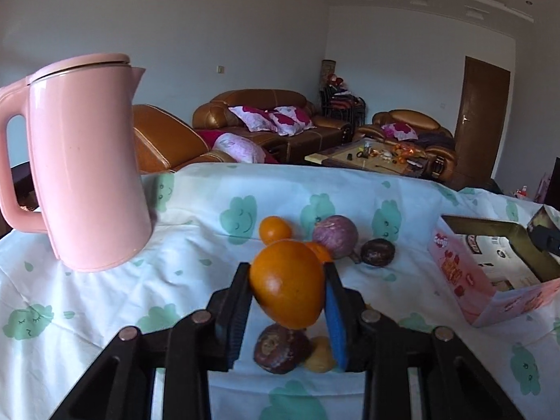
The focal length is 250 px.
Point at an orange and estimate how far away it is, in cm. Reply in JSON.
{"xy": [287, 283], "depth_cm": 9.7}
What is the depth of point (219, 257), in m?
0.25
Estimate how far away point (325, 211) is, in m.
0.30
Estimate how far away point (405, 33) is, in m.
3.16
